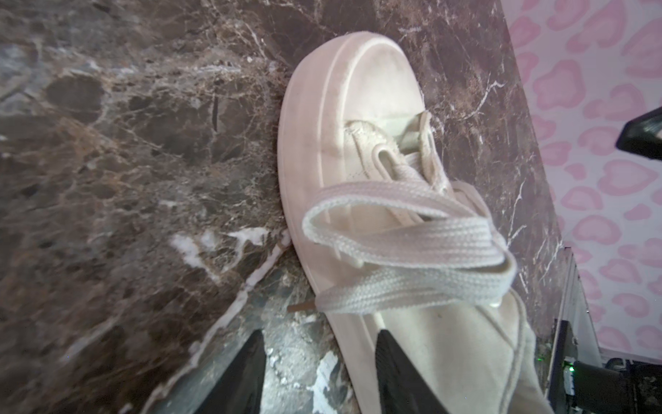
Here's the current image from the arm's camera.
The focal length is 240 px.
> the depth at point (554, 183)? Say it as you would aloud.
Five hundred ninety-four millimetres
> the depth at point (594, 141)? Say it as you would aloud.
Five hundred twenty-six millimetres
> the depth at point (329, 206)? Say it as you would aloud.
Eighty-four millimetres
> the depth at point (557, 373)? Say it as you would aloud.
Four hundred five millimetres
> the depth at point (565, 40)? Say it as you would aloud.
Four hundred ninety-three millimetres
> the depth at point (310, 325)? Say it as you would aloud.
One hundred thirty-nine millimetres
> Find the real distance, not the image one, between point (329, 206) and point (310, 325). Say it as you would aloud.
Eighty-five millimetres
